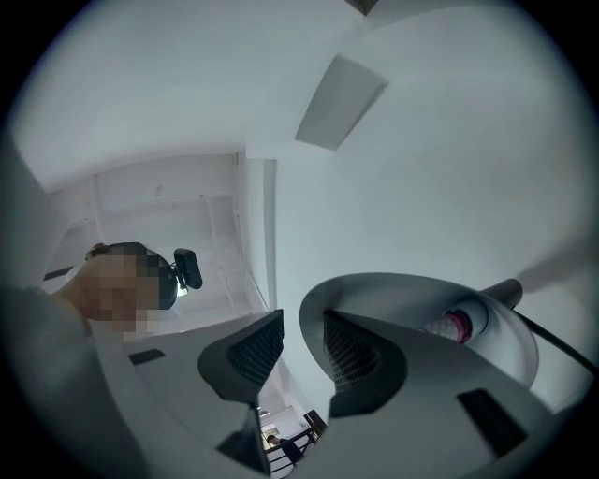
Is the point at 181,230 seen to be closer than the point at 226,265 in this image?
Yes

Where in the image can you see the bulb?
(456,324)

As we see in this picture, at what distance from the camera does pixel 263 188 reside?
73.0cm

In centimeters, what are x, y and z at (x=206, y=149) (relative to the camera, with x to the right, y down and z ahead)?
(-84.5, -79.7, 94.1)

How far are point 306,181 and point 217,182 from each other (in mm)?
1265

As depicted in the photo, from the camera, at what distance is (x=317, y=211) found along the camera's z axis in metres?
0.482

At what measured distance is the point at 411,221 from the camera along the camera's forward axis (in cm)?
23.9

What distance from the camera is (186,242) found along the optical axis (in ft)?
4.817

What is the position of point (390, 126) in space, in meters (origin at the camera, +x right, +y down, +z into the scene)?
(0.179, -0.242, 0.220)

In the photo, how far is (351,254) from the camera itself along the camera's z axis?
38.8cm

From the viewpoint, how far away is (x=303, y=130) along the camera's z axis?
0.861ft

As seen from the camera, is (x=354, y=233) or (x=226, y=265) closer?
(x=354, y=233)

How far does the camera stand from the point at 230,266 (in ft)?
5.945

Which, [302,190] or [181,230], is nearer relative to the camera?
[302,190]

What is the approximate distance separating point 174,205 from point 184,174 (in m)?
0.413

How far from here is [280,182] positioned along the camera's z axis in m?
0.686

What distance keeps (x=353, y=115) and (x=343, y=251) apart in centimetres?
35.9

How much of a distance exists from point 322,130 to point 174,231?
1.905 metres
